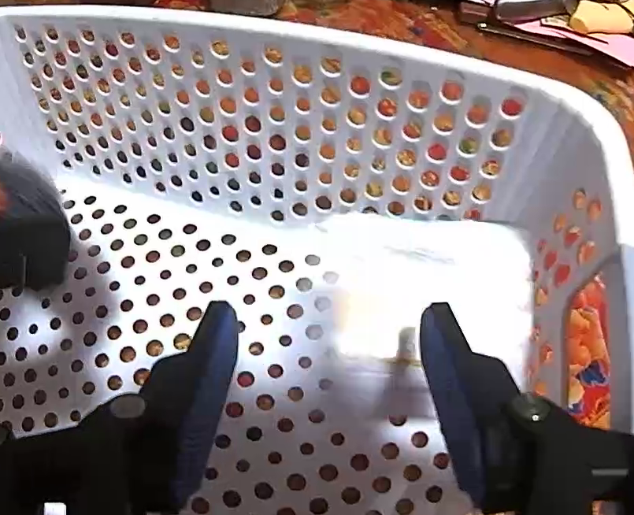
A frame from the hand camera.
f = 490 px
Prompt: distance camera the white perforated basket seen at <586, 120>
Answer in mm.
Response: 143 mm

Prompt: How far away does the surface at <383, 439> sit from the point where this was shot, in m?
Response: 0.199 m

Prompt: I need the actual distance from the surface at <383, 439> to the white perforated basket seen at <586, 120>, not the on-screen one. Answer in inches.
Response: 5.9 in

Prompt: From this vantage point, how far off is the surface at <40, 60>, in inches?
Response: 8.0 in

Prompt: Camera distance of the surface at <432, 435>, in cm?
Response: 20.0 cm

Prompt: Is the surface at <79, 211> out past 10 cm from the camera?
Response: yes

